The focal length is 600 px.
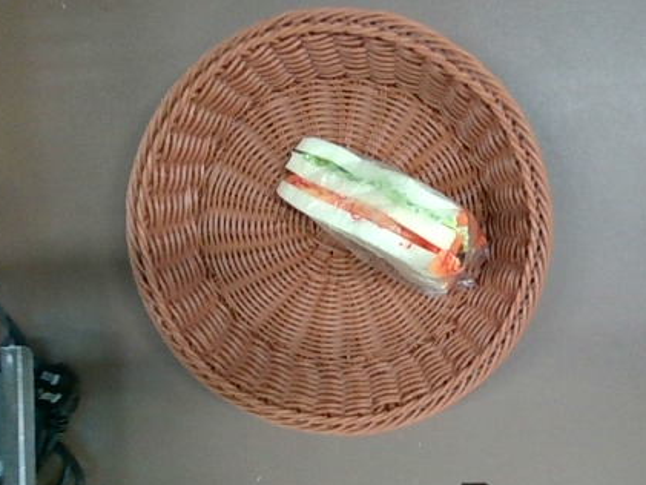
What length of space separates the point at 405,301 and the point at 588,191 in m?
0.164

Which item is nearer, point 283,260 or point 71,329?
point 283,260

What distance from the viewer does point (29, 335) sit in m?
0.505

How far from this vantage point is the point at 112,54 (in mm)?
468

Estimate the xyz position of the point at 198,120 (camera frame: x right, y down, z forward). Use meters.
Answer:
(-0.085, -0.084, 0.430)

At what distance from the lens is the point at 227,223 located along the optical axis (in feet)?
1.515

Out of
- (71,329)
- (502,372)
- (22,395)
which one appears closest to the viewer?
(22,395)

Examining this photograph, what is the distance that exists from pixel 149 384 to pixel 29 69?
0.849 feet

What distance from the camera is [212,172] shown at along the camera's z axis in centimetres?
45.7

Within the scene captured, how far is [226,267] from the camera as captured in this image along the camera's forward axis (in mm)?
467

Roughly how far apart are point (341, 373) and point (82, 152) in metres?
0.264

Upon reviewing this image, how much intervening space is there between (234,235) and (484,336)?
0.663ft

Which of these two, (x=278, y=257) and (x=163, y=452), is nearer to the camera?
(x=278, y=257)

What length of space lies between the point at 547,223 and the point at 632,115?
0.123 metres

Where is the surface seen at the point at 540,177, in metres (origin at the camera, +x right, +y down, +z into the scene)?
(0.145, -0.043, 0.389)

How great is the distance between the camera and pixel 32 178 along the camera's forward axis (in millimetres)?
487

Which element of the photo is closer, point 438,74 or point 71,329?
point 438,74

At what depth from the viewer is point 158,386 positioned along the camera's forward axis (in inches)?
19.70

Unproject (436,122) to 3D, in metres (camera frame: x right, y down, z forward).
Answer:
(0.083, -0.088, 0.437)

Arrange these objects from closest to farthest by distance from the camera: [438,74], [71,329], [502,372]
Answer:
[438,74] < [502,372] < [71,329]

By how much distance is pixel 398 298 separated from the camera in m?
0.457

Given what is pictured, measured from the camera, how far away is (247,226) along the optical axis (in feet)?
1.513

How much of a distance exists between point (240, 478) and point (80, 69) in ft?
1.148
